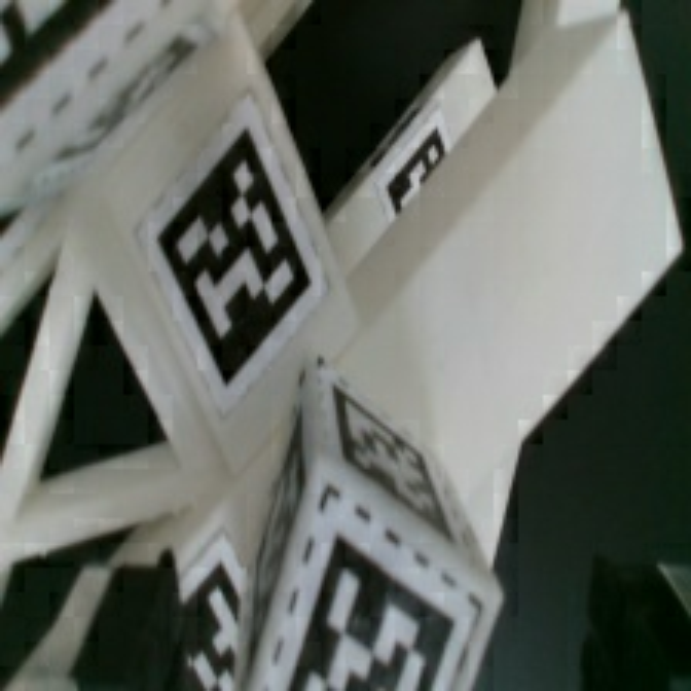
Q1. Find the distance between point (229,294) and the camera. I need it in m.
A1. It's roughly 0.094 m from the lens.

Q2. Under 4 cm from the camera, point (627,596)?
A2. No

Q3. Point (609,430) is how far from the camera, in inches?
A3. 8.8 in.

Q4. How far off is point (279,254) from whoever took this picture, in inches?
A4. 3.7 in.

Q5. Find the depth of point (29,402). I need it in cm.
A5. It's 9.8 cm away.

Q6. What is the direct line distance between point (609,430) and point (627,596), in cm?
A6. About 16.8 cm.

